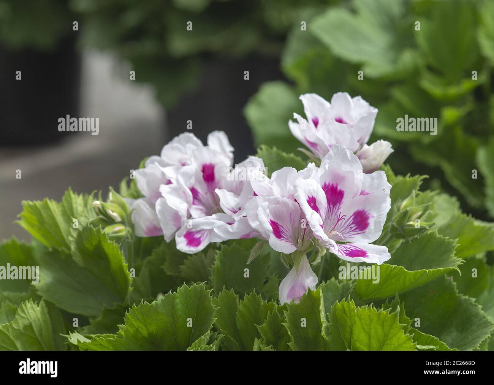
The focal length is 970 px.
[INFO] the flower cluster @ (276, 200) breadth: 133 millimeters
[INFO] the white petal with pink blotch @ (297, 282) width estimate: 16 millimeters
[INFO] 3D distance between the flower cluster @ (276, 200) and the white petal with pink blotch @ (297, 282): 45 millimeters
